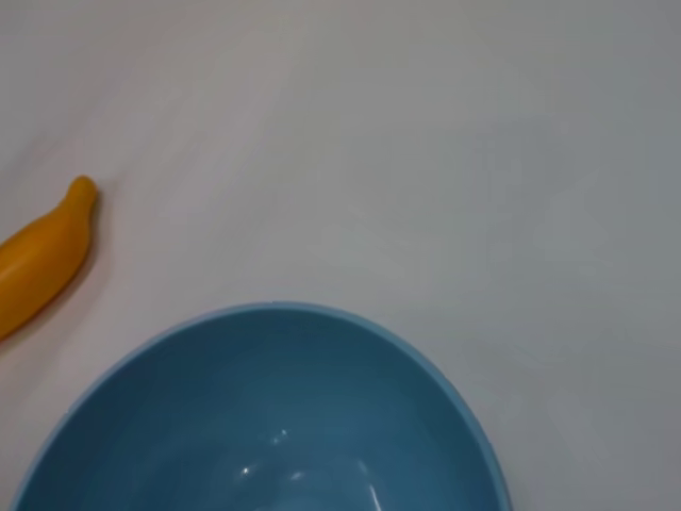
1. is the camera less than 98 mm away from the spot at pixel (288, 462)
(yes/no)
No
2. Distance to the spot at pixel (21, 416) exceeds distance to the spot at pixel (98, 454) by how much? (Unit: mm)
81 mm
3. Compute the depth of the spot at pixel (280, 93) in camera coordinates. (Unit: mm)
375 mm
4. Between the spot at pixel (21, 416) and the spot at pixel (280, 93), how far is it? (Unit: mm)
215 mm
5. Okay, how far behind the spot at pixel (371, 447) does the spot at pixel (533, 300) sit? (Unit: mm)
39 mm
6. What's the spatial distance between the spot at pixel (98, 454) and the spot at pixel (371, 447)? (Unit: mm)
89 mm
